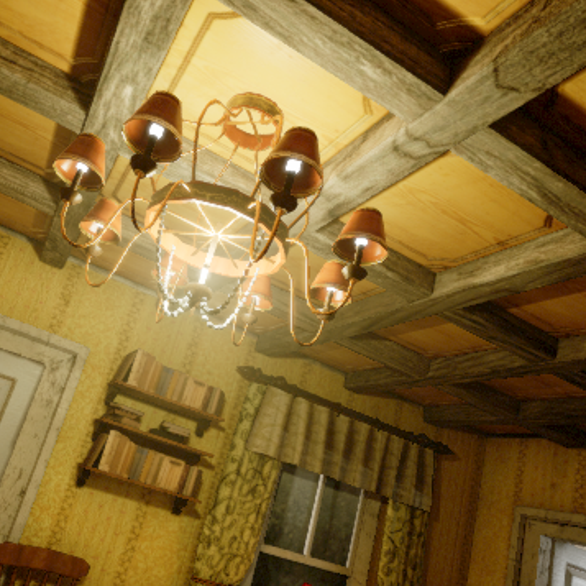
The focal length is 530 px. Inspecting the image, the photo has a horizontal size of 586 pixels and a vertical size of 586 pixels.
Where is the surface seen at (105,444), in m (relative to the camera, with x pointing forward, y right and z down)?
(3.02, -1.16, 0.94)

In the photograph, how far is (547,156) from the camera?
1.70 meters

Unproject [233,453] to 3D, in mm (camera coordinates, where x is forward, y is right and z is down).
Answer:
(3538, -421, 1127)

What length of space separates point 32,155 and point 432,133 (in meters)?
1.80

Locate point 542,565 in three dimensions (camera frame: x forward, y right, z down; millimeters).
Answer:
(4190, 1864, 2102)

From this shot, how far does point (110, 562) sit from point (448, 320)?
249cm

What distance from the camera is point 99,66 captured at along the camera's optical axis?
182 cm

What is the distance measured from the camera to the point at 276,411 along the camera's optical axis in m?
3.71

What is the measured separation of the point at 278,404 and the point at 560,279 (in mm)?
2065

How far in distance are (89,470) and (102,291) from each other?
3.94 feet

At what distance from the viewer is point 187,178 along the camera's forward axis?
212cm

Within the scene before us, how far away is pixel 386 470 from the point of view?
13.5 feet

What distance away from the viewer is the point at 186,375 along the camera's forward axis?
11.2ft

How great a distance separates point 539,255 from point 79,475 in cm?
273

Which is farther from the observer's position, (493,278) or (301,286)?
(301,286)

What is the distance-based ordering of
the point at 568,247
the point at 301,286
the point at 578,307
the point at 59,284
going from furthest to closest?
the point at 59,284
the point at 301,286
the point at 578,307
the point at 568,247

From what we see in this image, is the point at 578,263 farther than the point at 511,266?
No

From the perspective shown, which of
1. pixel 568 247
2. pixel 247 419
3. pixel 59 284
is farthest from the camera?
pixel 247 419

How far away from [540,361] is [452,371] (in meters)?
0.58

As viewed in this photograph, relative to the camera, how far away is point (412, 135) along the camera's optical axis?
5.49ft

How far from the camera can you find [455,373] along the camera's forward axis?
11.3ft

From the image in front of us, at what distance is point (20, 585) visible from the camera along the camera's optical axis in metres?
2.76

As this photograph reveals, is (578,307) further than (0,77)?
Yes
